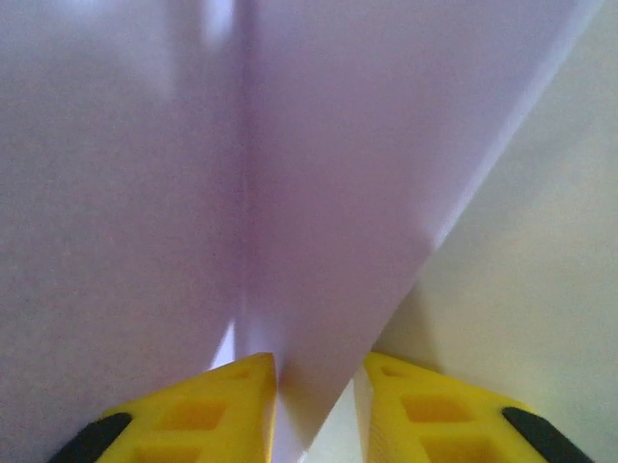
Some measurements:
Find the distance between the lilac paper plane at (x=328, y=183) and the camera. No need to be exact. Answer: ~0.08 meters
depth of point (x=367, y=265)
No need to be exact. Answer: ~0.08 meters
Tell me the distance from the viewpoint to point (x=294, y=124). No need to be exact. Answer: ~0.08 meters
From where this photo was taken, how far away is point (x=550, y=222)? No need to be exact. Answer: ~0.06 meters
